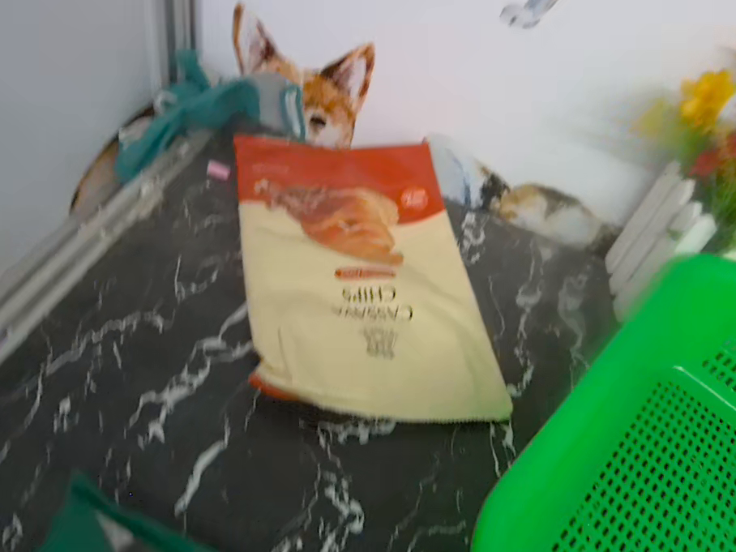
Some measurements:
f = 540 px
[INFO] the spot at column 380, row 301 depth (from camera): 17.2 inches
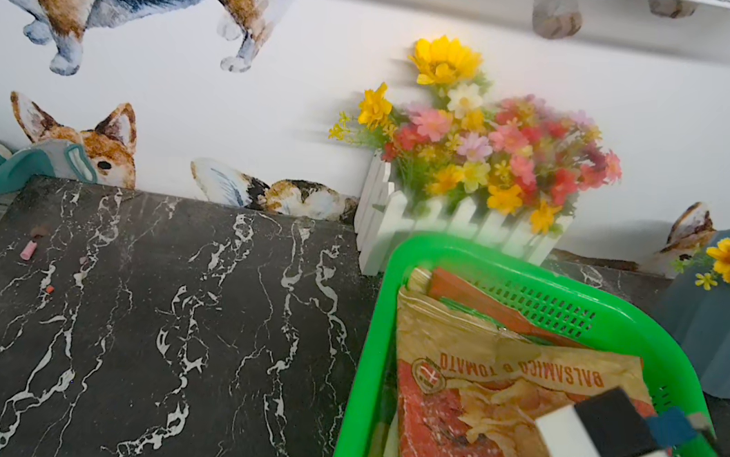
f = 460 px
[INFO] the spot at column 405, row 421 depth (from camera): 13.5 inches
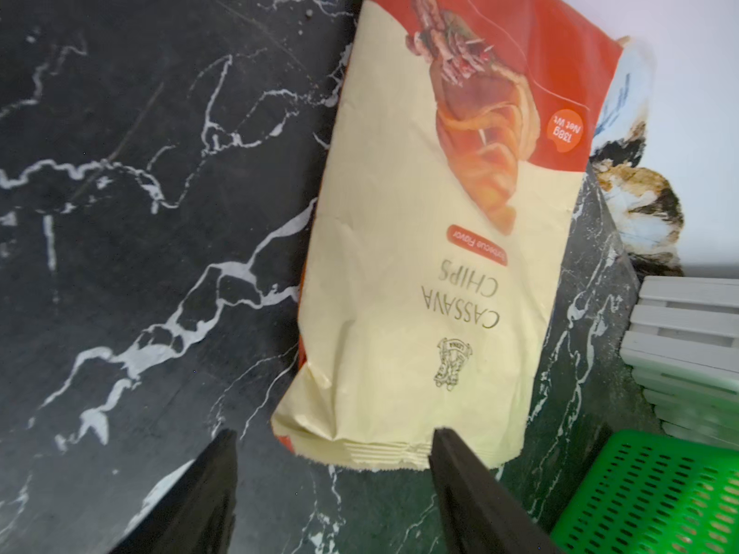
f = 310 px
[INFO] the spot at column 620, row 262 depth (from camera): 12.6 inches
